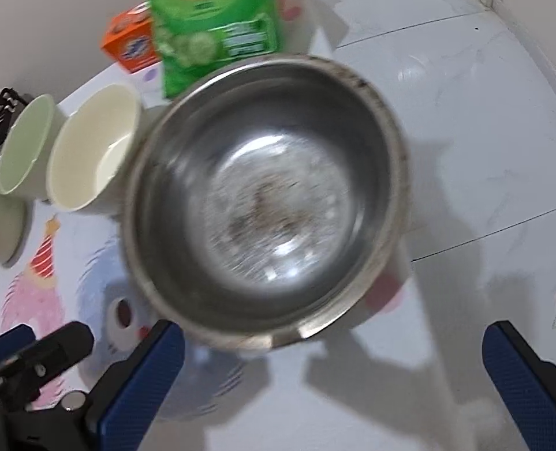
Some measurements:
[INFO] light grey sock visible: no
[INFO] steel bowl (x, y): (x=269, y=201)
